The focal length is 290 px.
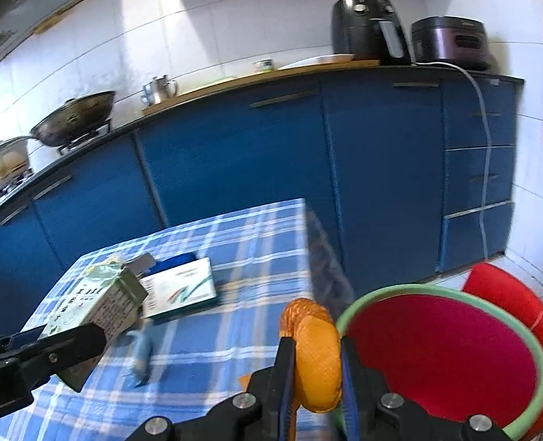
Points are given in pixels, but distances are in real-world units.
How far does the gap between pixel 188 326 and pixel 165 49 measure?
3.779 feet

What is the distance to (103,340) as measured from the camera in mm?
137

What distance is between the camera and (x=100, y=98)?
2.566 ft

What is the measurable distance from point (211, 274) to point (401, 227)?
2.426 feet

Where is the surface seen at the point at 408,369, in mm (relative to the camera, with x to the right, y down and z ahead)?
(207, 225, 368)

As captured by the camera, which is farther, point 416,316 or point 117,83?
point 117,83

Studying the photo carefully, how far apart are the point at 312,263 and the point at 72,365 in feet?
0.985

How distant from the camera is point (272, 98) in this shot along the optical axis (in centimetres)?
68.0

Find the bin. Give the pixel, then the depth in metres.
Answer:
[438,360], 0.344 metres

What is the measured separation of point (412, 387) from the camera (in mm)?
373

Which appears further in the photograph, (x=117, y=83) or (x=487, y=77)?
(x=117, y=83)

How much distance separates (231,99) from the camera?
26.24 inches

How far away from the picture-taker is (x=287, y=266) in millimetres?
348

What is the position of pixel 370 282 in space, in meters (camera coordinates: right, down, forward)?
(0.338, 0.210, 0.948)

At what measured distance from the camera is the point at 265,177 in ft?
2.481

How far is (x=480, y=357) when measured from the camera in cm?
28.8

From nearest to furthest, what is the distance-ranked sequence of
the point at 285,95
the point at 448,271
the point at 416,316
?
the point at 416,316
the point at 285,95
the point at 448,271

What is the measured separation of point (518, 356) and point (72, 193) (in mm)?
985

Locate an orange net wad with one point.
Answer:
(316, 360)
